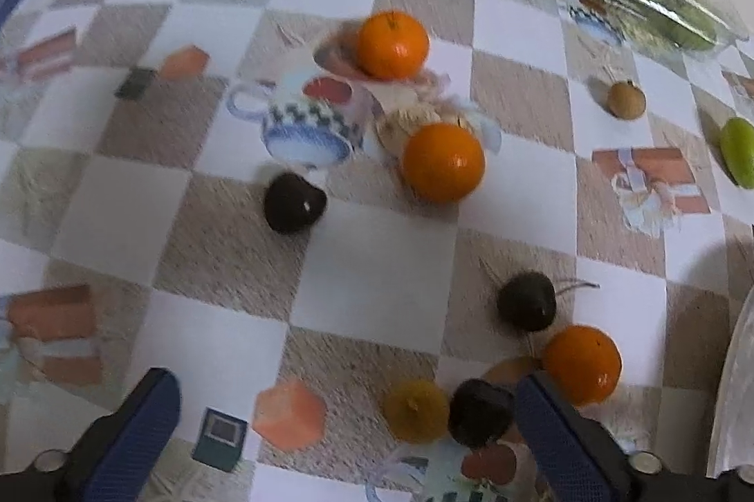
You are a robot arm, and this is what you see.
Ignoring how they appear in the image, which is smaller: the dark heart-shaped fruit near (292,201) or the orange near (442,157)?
The dark heart-shaped fruit.
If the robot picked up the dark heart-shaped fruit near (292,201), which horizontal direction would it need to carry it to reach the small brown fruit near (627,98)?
Right.
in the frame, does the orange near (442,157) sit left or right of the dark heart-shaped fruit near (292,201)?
Right.
